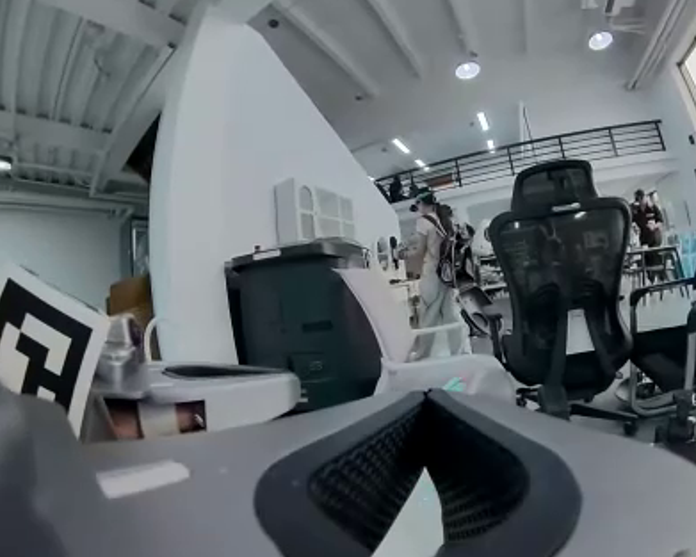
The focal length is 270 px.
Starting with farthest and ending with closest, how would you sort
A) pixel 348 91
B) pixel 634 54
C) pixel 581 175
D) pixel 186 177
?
1. pixel 348 91
2. pixel 634 54
3. pixel 186 177
4. pixel 581 175

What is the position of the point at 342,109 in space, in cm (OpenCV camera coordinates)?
(-32.4, -418.7, 612.5)

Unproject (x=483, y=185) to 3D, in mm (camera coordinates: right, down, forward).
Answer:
(2772, -1973, 4934)

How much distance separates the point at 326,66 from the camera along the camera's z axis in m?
5.26

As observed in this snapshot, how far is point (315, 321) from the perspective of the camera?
1059 mm

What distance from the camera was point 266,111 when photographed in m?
2.53

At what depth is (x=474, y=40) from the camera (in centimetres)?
367.0

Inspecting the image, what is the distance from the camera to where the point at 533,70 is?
363.7cm

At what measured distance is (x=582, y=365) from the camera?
0.65 metres

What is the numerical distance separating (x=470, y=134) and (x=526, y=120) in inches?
49.28

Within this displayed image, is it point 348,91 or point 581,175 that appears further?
point 348,91

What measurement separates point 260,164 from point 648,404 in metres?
3.21

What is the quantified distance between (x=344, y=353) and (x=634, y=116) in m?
6.60

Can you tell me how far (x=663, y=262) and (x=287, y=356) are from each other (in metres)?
4.25

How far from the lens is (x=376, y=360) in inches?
45.17

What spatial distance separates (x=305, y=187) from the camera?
2.62 metres

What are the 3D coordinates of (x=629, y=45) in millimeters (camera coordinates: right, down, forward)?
(4870, -4473, 2099)

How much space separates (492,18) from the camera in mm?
3075

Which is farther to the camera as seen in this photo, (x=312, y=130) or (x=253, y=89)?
(x=312, y=130)

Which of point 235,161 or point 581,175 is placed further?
point 235,161

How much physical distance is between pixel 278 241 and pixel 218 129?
1448mm

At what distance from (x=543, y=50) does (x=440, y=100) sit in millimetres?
2489

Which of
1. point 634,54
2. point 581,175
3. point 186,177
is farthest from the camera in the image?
point 634,54
